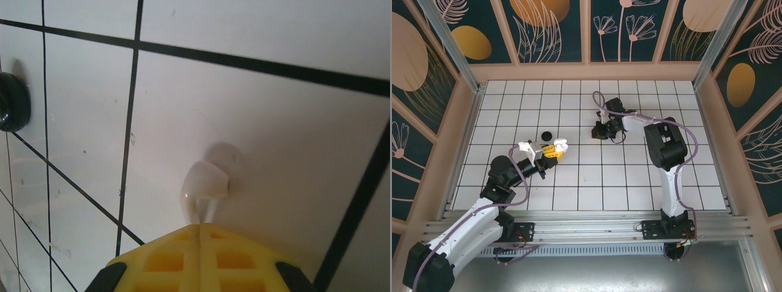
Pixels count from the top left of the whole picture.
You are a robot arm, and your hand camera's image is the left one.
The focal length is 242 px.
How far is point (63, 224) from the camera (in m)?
0.196
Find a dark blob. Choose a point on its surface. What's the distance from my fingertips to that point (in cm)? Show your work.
Where the fingertips would meet: pixel (200, 237), depth ~ 9.3 cm
Dark blob: pixel (12, 102), depth ~ 18.6 cm
Ahead = object depth - fingertip depth = 18.6 - 9.3 = 9.3 cm
Right of the fingertips ~ -14.5 cm
Down from the fingertips ~ -7.0 cm
Straight-line distance = sqrt(ahead**2 + right**2 + down**2) = sqrt(9.3**2 + (-14.5)**2 + (-7.0)**2) = 18.6 cm
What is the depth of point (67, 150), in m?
0.169
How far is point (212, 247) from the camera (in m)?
0.071
